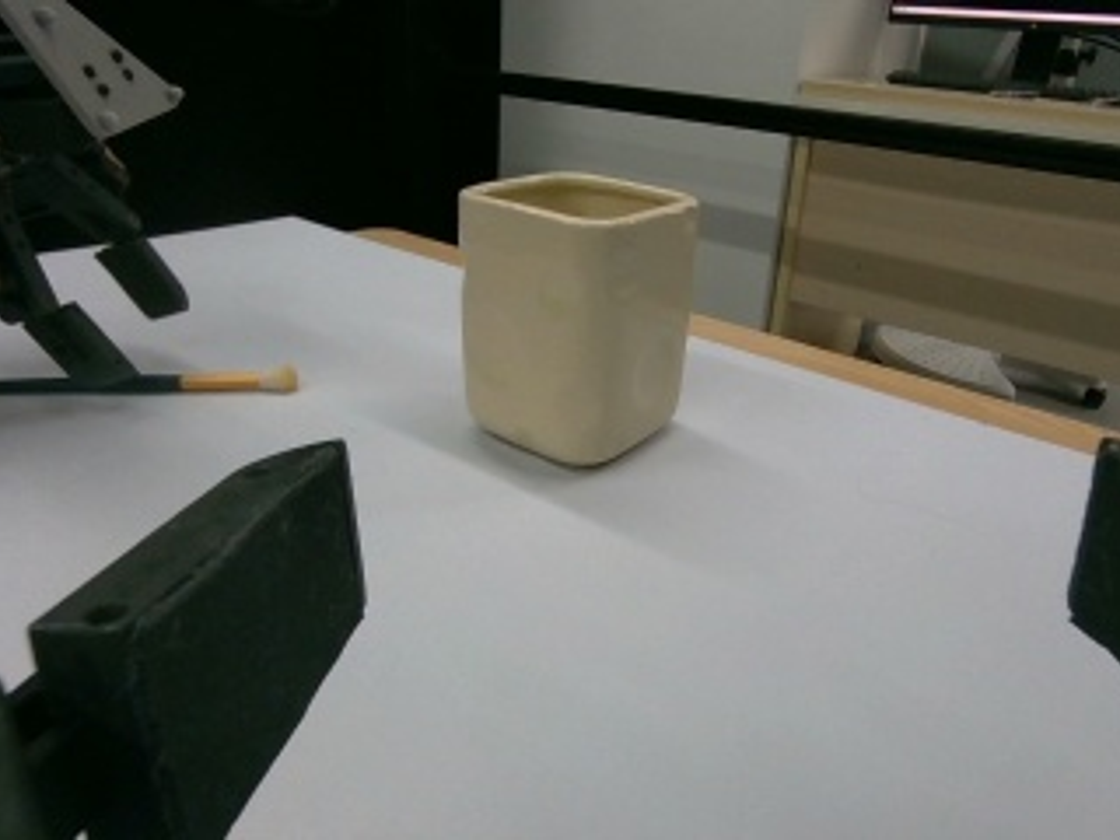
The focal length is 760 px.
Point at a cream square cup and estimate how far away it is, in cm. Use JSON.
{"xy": [575, 239], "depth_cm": 27.5}
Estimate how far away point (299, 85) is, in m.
1.478
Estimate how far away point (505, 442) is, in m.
0.346
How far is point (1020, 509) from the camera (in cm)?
32.6
